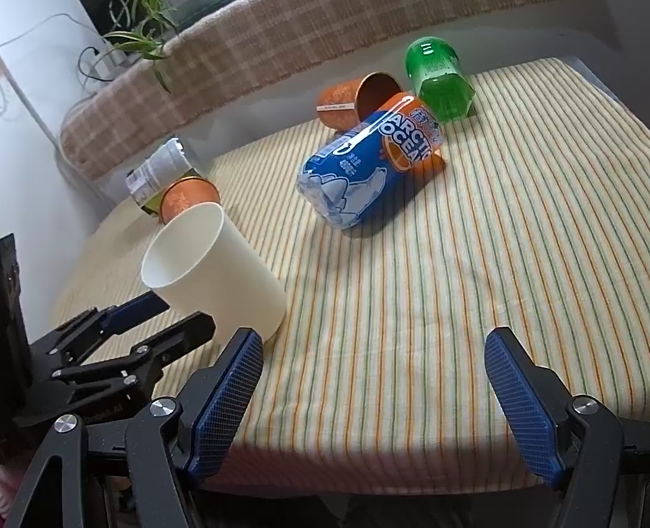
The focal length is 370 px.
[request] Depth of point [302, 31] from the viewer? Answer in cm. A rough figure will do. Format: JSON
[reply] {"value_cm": 42}
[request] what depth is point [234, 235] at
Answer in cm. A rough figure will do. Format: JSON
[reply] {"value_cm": 24}
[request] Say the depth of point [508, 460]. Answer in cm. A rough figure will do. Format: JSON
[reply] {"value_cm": 17}
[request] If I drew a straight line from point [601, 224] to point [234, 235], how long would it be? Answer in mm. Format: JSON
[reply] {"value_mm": 253}
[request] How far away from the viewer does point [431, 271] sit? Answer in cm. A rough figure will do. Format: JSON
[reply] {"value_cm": 25}
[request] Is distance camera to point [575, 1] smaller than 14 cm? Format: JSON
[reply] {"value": false}
